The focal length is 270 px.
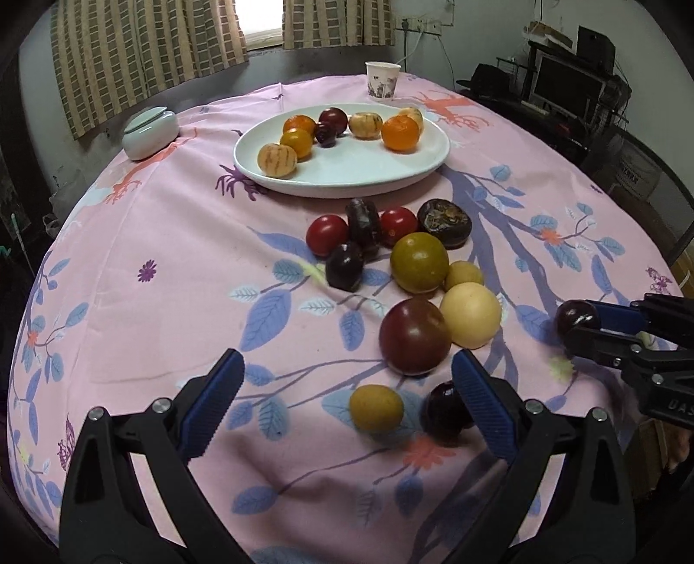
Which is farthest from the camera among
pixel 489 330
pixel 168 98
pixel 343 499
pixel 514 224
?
pixel 168 98

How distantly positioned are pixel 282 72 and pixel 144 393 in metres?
1.23

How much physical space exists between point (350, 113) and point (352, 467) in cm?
42.2

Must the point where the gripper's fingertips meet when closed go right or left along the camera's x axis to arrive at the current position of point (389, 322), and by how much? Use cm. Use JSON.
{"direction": "right", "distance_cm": 2.2}

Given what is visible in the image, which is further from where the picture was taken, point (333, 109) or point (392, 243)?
point (333, 109)

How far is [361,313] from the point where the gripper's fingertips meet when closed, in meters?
0.04

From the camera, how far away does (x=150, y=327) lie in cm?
16.4

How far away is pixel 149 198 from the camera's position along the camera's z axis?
28.0 cm

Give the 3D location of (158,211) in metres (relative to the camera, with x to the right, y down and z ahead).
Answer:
(-0.228, -0.077, 0.257)

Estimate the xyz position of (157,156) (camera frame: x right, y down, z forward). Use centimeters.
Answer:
(-37.0, -23.2, 38.4)

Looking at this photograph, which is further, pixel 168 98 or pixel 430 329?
pixel 168 98

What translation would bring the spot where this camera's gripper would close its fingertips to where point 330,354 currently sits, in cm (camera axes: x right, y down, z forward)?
(-0.9, 1.1, 2.0)

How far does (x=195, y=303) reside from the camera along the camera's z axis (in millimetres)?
177

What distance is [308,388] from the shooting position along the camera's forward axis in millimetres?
138

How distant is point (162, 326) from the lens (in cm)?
16.4

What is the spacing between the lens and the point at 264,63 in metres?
0.83

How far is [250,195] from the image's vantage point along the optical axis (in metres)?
0.24

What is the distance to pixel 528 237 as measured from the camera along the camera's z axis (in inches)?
8.15

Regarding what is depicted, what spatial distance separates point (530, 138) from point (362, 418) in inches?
19.99

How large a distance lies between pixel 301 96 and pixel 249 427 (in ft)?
2.01

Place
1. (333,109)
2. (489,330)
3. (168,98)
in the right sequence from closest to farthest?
1. (489,330)
2. (333,109)
3. (168,98)

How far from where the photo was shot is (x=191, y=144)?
15.17 inches

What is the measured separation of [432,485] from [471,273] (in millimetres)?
126

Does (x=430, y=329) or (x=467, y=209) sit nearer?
(x=430, y=329)

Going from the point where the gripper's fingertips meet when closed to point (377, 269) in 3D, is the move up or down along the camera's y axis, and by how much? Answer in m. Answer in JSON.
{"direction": "up", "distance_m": 0.039}

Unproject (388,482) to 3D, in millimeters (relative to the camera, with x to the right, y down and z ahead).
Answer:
(19, 92, 92)

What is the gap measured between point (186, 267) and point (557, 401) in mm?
292
